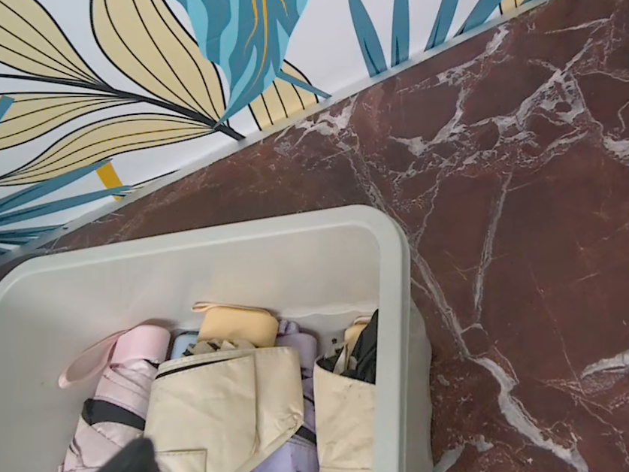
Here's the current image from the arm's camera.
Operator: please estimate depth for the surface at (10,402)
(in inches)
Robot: about 15.3 in
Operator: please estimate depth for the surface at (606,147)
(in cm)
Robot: about 37.6 cm
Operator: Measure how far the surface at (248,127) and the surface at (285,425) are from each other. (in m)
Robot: about 0.338 m
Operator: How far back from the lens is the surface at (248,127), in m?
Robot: about 0.596 m
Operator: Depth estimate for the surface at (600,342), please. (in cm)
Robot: about 32.5 cm
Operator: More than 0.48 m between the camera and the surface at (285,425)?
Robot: no
